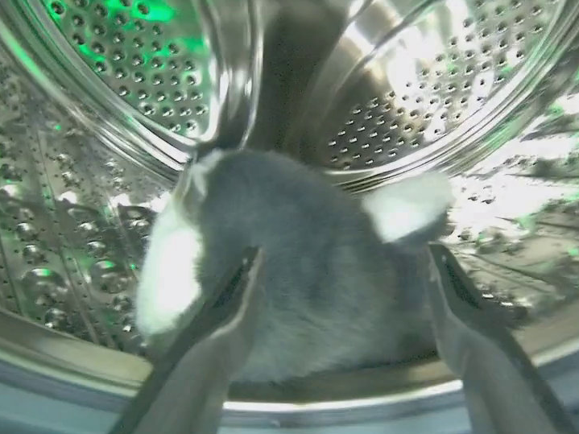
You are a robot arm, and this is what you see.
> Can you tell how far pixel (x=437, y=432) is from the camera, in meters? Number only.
0.154
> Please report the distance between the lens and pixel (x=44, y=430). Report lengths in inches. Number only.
5.2
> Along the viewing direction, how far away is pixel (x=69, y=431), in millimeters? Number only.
137
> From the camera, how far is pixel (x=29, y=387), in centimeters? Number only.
13.6
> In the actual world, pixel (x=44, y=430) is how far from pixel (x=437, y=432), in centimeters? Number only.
14.3
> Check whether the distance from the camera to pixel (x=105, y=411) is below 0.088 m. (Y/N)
N.
